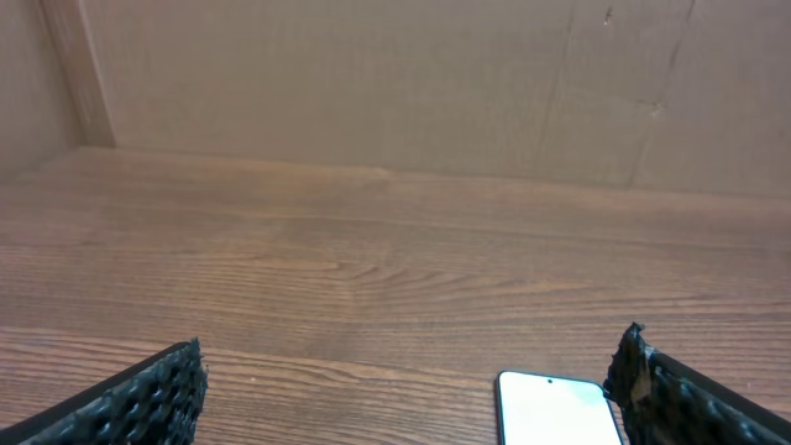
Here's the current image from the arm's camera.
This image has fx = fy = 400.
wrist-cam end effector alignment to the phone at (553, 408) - Right by 4.2 inches, then down by 6.3 inches.
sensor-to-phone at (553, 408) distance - 10.7 inches.
